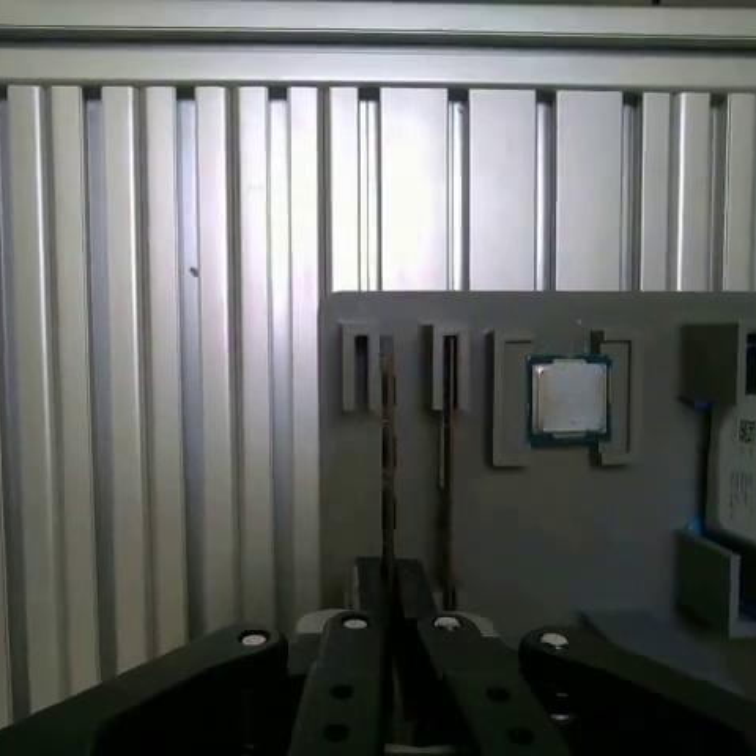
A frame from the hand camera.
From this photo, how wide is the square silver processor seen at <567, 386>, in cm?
Best guess: 3.3 cm.
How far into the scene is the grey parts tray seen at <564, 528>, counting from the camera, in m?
About 0.275 m.
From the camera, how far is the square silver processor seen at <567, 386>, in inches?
Estimated at 10.2 in.
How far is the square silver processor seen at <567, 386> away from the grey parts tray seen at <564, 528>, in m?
approx 0.065 m
